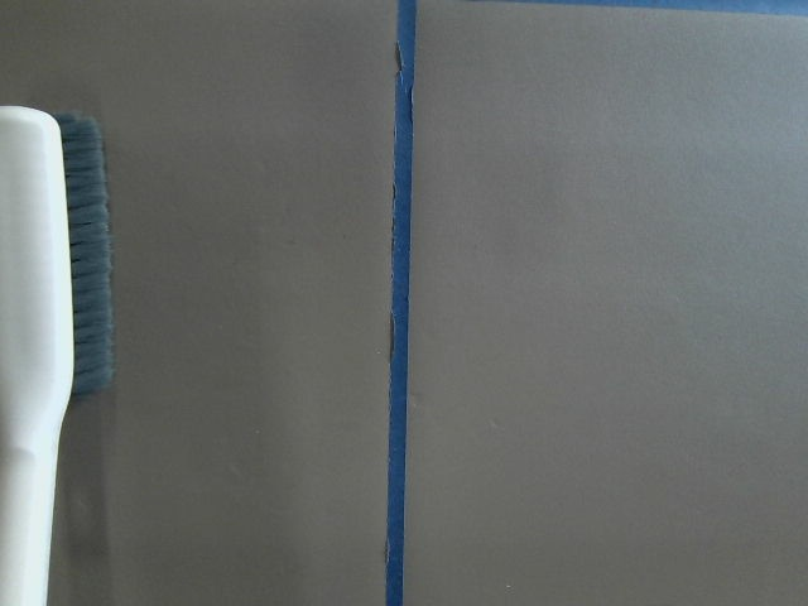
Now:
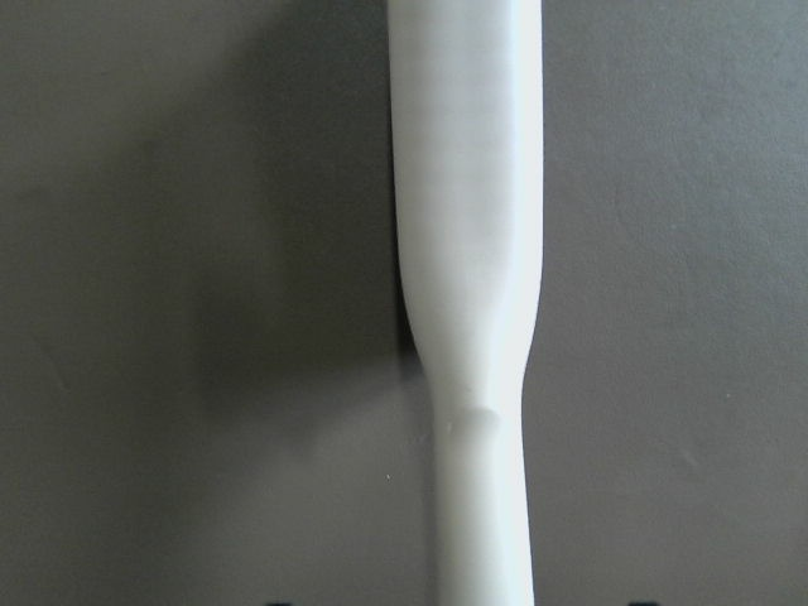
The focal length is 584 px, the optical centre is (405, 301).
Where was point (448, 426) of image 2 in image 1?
out of view
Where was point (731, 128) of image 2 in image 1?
[254, 267]
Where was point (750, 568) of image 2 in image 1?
[277, 541]
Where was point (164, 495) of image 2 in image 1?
out of view
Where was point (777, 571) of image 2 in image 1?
[294, 542]
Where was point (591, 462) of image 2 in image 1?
[172, 474]
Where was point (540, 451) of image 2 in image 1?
[139, 466]
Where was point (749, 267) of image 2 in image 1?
[268, 353]
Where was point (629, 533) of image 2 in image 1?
[198, 518]
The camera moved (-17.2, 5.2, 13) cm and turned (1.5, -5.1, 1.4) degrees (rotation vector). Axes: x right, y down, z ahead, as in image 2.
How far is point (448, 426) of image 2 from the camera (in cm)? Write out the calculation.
Match in image 1: out of view, so can't triangulate
Depth by eye: about 15.1 cm
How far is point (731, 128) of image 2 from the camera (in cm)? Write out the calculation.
Match in image 1: (254, 267)
Lens distortion: small
With the camera's turn undone = (254, 267) rotated by (-1.5, 5.1, -1.4) degrees = (308, 286)
Shift in x = 308 - 731 = -423 px
Pixels from centre = 308 - 405 = -97 px
Depth = (focal length * move right - pixels from centre * move ahead) / shift = (584 * (-17.2) - (-97) * 13) / (-423) = (-10044.8 - (-1261)) / (-423) = -8783.8 / (-423) = 20.8 cm
